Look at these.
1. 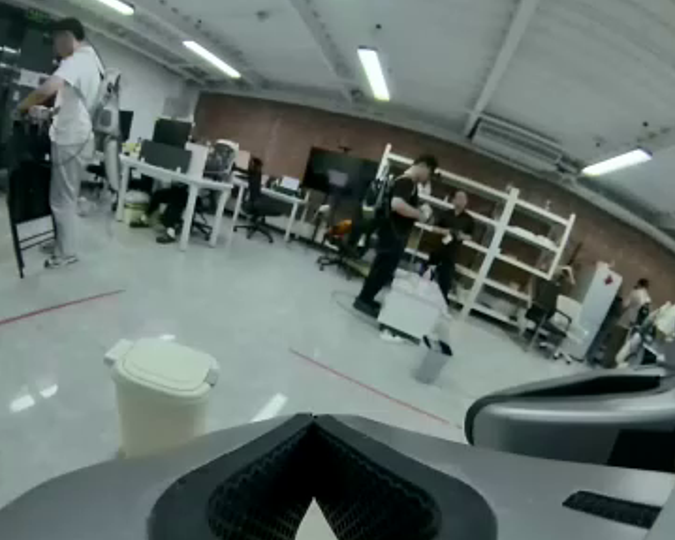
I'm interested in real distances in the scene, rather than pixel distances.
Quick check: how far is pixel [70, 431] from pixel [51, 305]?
I get 0.778 m.
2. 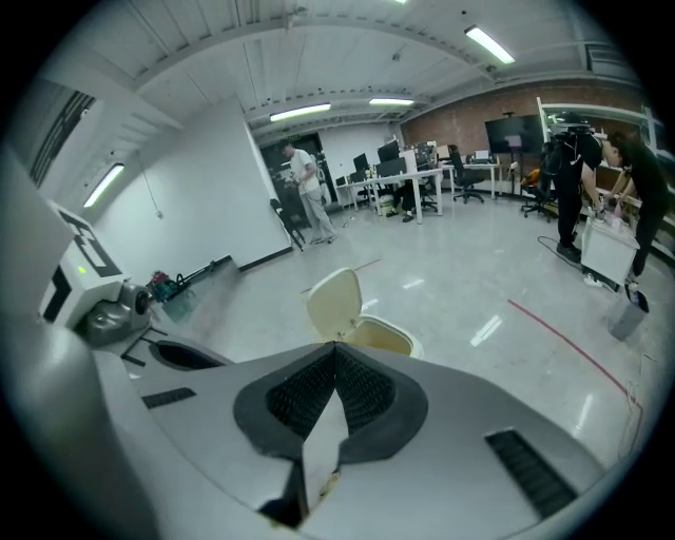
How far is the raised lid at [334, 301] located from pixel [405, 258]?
Best guess: 1.252 m.
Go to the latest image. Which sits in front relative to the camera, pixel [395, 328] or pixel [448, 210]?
Pixel [395, 328], it seems.
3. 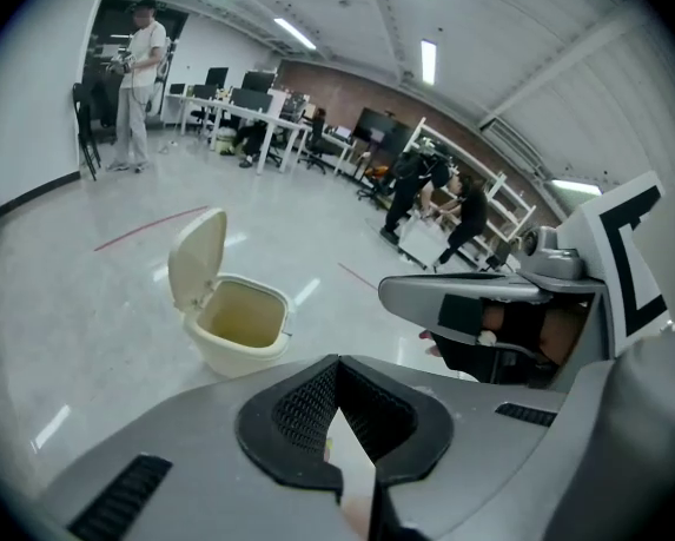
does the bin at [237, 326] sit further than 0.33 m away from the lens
Yes.
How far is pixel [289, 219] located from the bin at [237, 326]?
They're about 1.138 m apart.
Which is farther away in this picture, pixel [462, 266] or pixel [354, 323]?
Pixel [462, 266].
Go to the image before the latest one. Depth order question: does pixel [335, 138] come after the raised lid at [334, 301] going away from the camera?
Yes.
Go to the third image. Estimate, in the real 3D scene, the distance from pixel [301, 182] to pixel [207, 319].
My estimate is 2.343 m.
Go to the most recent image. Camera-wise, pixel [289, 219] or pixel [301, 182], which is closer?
Looks like pixel [289, 219].
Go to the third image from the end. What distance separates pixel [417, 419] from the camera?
Approximately 1.387 m.
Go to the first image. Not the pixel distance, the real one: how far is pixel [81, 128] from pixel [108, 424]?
It comes to 1.564 m.
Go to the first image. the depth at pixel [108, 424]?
Maybe 0.705 m.
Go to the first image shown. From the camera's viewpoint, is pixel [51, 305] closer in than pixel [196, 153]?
Yes.
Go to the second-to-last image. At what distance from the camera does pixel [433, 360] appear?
It's about 0.651 m away.
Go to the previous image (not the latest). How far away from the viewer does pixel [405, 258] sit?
1.495 m or so.
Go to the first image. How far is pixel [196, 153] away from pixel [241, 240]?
It comes to 1.104 m.
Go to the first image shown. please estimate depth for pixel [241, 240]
3.023 m.
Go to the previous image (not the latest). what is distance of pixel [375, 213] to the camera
3.156 m.
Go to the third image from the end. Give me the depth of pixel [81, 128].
1.145 m or so.
